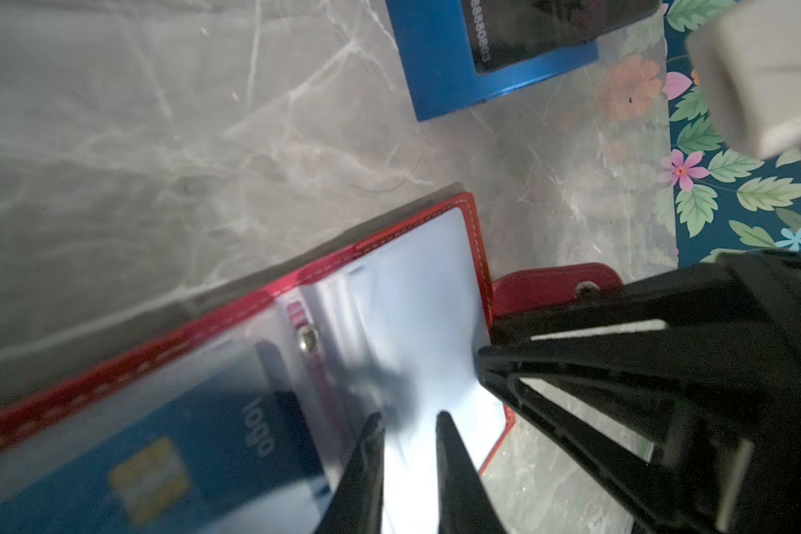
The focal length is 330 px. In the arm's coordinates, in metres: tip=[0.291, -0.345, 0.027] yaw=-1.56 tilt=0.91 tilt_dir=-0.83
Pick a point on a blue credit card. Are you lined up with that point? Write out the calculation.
Blue credit card: at (213, 465)
Where the gripper would land, going straight down: (398, 417)
Offset right in the image ≈ -0.049 m
Offset up in the image ≈ 0.004 m
Image right, in the arm's axes = (cos(yaw), sin(yaw)) = (cos(-1.56), sin(-1.56)) = (0.011, -1.000)
Image up, in the arm's axes = (-sin(yaw), cos(yaw)) = (1.000, 0.011)
Move = offset right × image right + offset up × image up = -0.049 × (0.011, -1.000) + 0.004 × (1.000, 0.011) = (0.003, 0.049) m
Goal = tip + move = (0.291, -0.345) + (0.003, 0.049) = (0.294, -0.296) m
Distance to move = √(0.003² + 0.049²) = 0.049 m
Lined up (within 0.02 m)? 0.049 ≥ 0.02, so no
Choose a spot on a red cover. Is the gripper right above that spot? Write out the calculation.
Red cover: at (41, 410)
Where the gripper would land, going straight down: (398, 417)
Offset right in the image ≈ -0.075 m
Offset up in the image ≈ 0.021 m
Image right, in the arm's axes = (cos(yaw), sin(yaw)) = (cos(-1.56), sin(-1.56)) = (0.011, -1.000)
Image up, in the arm's axes = (-sin(yaw), cos(yaw)) = (1.000, 0.011)
Move = offset right × image right + offset up × image up = -0.075 × (0.011, -1.000) + 0.021 × (1.000, 0.011) = (0.020, 0.075) m
Goal = tip + move = (0.291, -0.345) + (0.020, 0.075) = (0.311, -0.270) m
Distance to move = √(0.020² + 0.075²) = 0.078 m
Lined up (within 0.02 m)? 0.078 ≥ 0.02, so no
